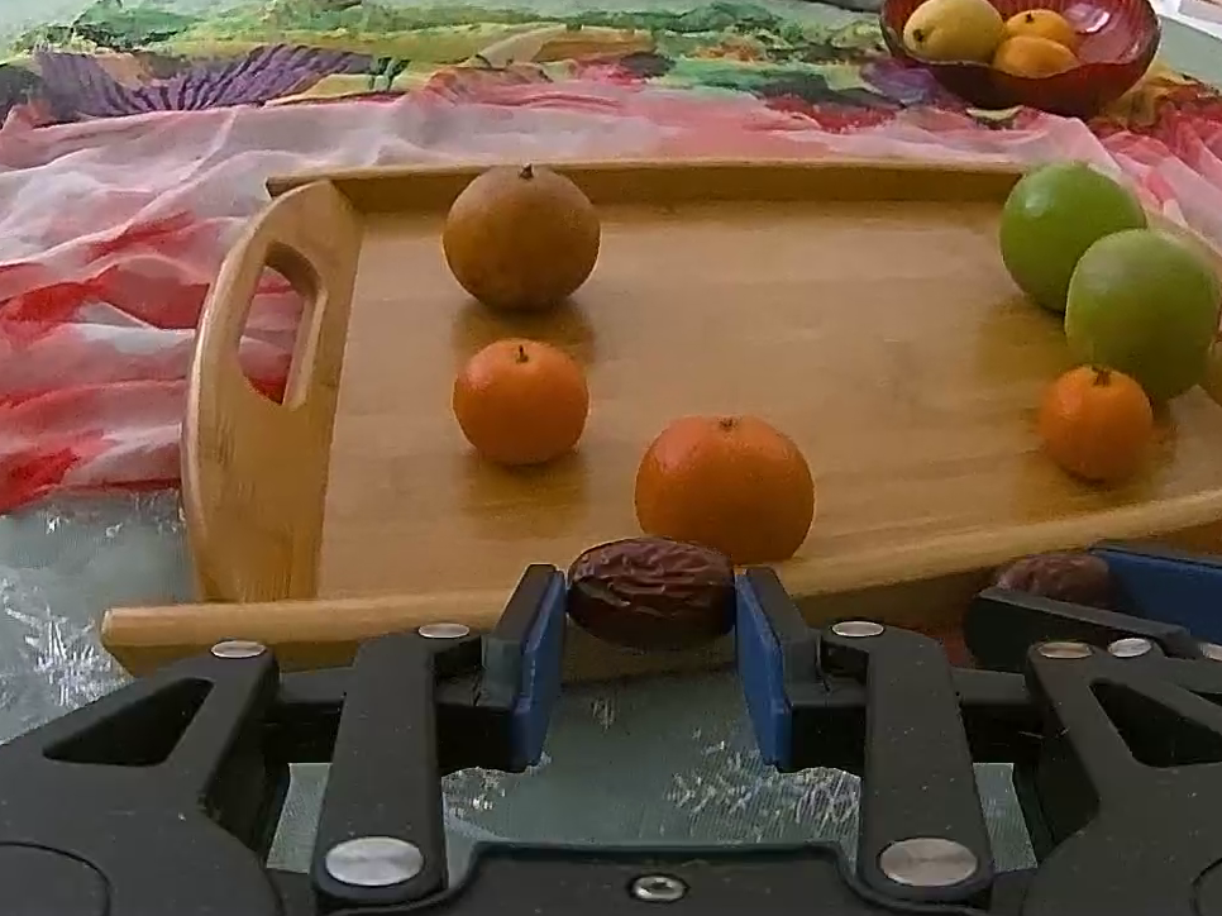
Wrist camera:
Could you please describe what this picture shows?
A gripper holds a dark, wrinkled date in front of a wooden tray with orange, green and brown fruits on it, with a colourful cloth and a red bowl of fruit behind.
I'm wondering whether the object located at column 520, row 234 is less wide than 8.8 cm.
yes
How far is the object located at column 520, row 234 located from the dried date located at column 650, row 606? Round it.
around 17 cm
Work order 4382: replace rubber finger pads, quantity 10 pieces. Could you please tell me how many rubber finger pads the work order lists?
The work order lists 10 pieces.
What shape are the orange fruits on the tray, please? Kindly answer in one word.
Round
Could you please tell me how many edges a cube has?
A cube has 12 edges.
